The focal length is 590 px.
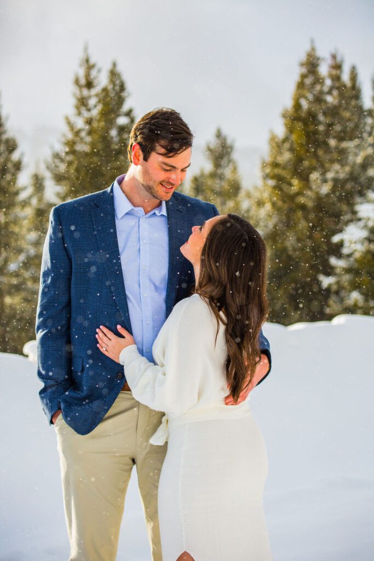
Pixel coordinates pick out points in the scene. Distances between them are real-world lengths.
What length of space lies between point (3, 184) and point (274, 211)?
8.43m

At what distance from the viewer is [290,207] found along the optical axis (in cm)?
1784

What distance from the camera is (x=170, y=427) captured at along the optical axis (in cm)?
196

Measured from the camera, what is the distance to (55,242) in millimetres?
2150

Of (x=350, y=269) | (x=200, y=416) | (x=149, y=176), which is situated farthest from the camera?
(x=350, y=269)

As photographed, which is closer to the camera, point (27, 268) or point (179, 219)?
point (179, 219)

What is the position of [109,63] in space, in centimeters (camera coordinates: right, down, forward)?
(-246, -686, 1877)

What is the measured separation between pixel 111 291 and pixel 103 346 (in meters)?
0.20

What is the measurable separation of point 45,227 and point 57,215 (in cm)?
1688

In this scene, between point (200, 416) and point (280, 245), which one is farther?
point (280, 245)

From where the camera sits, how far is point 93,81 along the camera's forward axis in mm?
18812

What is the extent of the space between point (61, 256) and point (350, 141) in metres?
16.8

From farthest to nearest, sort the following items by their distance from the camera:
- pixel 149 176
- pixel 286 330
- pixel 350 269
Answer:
pixel 350 269, pixel 286 330, pixel 149 176

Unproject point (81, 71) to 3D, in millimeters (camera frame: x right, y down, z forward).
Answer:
(-3367, -6655, 18875)

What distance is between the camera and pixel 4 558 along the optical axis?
3.44m

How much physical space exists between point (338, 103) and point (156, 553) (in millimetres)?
17703

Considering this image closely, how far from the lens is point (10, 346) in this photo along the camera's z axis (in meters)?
17.3

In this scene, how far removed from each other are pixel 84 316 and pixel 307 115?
17.5 metres

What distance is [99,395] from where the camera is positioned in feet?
6.89

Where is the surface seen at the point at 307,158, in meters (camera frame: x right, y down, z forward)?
(3.64, -3.70, 17.91)

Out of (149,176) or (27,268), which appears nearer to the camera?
(149,176)

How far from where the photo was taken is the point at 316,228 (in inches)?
666

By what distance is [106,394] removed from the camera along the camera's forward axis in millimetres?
2100
